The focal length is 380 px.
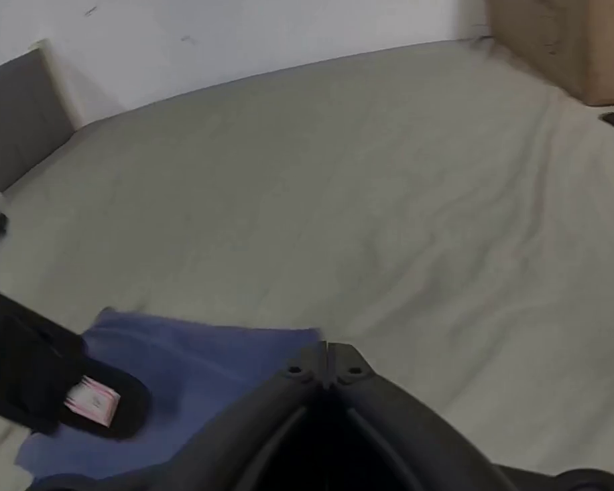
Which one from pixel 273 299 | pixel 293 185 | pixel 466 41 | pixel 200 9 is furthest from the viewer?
pixel 200 9

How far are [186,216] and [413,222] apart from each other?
29.5cm

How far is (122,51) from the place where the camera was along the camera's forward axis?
3.607 ft

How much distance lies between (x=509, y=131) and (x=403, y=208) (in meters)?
0.222

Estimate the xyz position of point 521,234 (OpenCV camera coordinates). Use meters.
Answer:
(0.200, -0.005, 0.321)

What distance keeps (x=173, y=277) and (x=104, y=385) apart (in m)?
0.255

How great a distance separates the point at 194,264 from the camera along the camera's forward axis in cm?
41.0

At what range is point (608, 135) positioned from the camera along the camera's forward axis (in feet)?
1.294

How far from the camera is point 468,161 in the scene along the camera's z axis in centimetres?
43.2

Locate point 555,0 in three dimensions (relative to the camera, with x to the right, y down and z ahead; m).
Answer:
(0.436, -0.412, 0.472)

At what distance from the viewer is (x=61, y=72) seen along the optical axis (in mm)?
1166

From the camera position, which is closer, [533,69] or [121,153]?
[533,69]

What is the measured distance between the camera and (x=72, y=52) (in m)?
1.112

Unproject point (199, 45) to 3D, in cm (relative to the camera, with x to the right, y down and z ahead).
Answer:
(-35.1, -62.6, 106.6)

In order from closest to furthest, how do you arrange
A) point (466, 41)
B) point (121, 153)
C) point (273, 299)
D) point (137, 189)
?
point (273, 299), point (137, 189), point (121, 153), point (466, 41)

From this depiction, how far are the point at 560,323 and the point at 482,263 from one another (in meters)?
0.088

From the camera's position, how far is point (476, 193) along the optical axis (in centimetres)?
38.3

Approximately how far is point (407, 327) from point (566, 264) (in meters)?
0.151

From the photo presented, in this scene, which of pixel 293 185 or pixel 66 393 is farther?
pixel 293 185

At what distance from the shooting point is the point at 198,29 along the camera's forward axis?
1.032 meters

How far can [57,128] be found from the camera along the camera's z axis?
3.823 feet

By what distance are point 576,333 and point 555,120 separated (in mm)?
369

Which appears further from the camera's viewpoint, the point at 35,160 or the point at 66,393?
the point at 35,160
